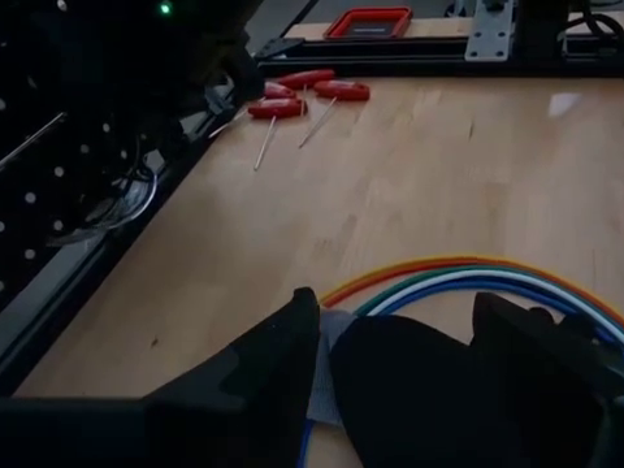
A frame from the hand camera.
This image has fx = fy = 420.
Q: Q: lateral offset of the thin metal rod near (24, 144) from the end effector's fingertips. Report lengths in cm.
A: 27 left
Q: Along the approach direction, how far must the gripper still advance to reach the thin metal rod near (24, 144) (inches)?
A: 9
